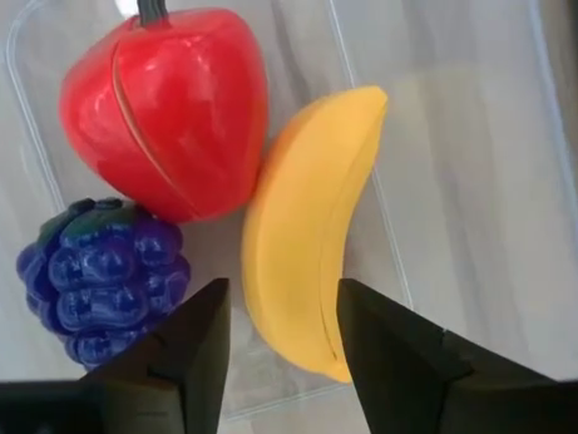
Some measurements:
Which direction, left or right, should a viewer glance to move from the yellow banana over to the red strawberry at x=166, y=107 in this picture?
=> left
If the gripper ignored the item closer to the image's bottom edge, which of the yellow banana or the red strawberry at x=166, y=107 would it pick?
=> the red strawberry
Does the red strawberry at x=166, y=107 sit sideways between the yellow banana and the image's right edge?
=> no
